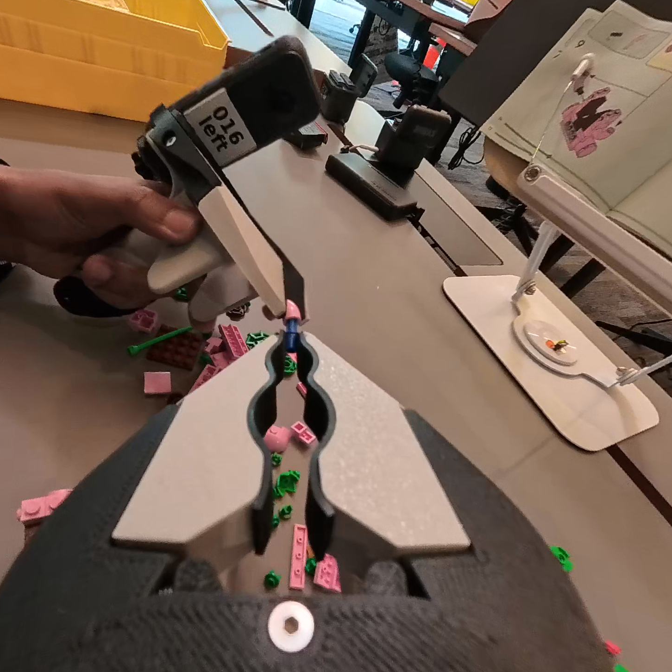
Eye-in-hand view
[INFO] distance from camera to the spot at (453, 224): 23 in
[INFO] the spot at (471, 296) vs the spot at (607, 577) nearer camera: The spot at (607, 577)
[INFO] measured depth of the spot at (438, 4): 101 in
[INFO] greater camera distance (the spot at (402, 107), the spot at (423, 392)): The spot at (402, 107)
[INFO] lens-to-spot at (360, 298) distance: 15 in
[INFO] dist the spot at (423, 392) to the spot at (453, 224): 14 in
